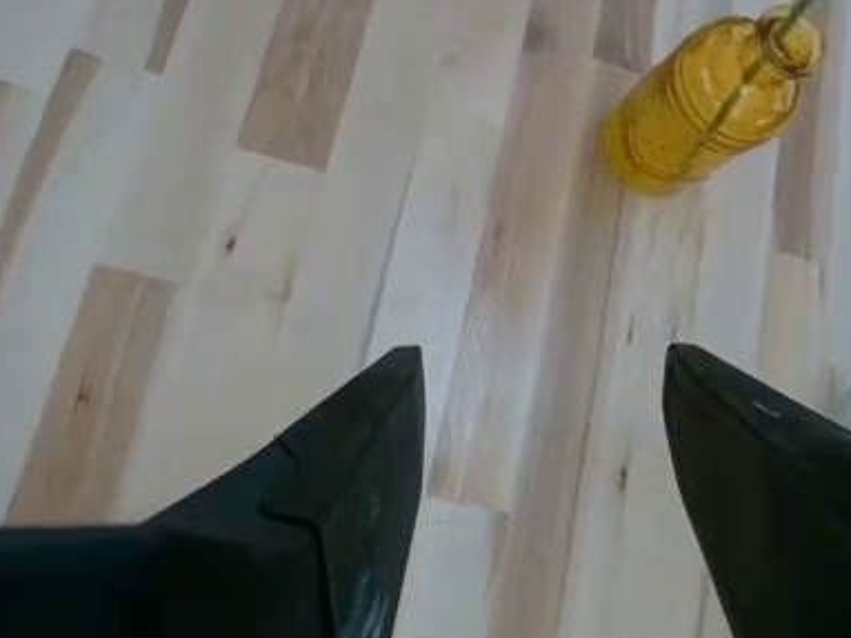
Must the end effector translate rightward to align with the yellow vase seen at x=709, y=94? Yes.
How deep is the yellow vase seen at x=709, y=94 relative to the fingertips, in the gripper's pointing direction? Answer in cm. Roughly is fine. 24
